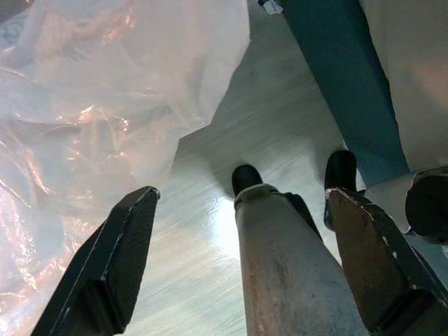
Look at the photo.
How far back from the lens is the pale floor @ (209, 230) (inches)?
25.8 in from the camera.
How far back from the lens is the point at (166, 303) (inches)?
26.4 in from the camera.
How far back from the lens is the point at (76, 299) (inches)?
2.5 in from the camera.
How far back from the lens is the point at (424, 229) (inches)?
13.3 in from the camera.
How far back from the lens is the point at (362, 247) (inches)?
3.4 in from the camera.
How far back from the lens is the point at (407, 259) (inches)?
2.8 in from the camera.
